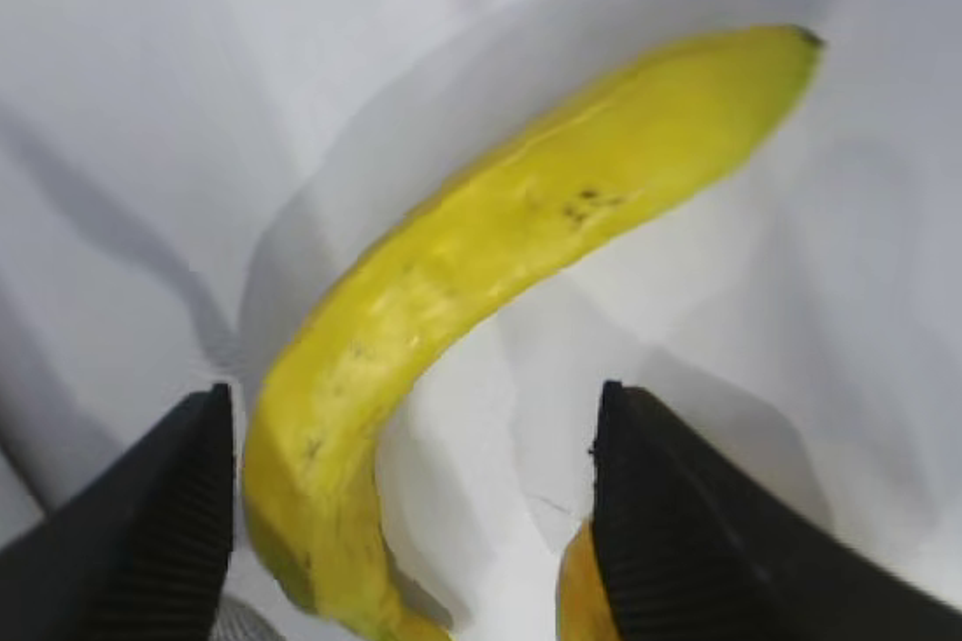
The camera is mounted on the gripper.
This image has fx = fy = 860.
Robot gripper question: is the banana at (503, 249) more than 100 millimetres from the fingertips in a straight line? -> No.
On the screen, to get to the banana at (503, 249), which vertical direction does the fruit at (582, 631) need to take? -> Up.
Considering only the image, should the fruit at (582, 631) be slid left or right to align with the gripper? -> Left.
